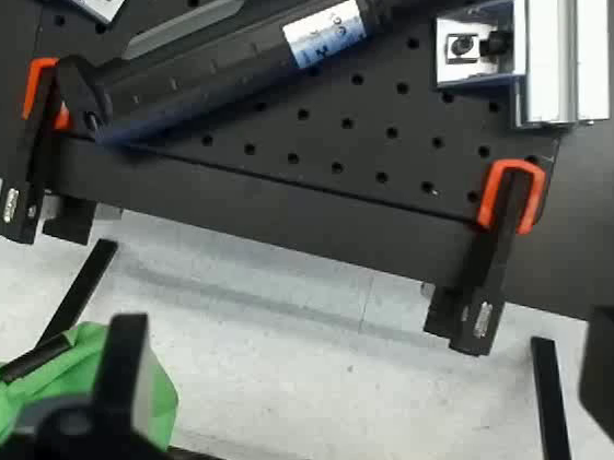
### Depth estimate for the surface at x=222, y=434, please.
From where the picture was taken, the surface at x=222, y=434 is about 117.6 centimetres away.

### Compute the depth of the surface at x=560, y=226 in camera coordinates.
From the lens, the surface at x=560, y=226 is about 46.9 centimetres away.

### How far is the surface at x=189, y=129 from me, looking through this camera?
The surface at x=189, y=129 is at a depth of 47.0 centimetres.

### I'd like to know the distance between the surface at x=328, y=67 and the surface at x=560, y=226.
The surface at x=560, y=226 lies at a distance from the surface at x=328, y=67 of about 16.0 centimetres.

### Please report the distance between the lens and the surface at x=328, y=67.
Measured from the camera, the surface at x=328, y=67 is 46.6 centimetres away.

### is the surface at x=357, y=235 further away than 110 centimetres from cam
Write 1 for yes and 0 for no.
0

